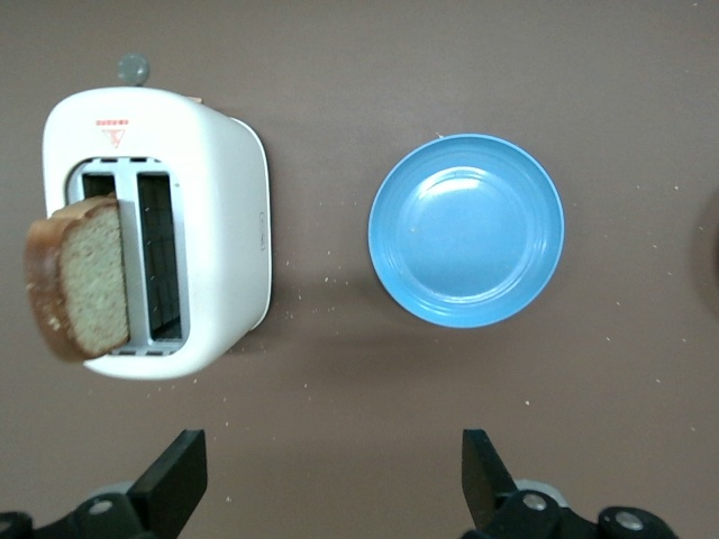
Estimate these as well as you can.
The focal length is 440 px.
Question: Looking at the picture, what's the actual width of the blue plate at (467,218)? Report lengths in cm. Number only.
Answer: 19.6

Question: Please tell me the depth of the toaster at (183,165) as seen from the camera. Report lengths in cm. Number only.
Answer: 31.0

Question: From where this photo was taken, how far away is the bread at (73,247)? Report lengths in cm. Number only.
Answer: 26.8

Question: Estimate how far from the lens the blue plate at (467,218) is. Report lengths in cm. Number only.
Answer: 45.7

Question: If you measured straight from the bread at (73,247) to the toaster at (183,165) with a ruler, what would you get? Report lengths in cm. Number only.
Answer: 9.0

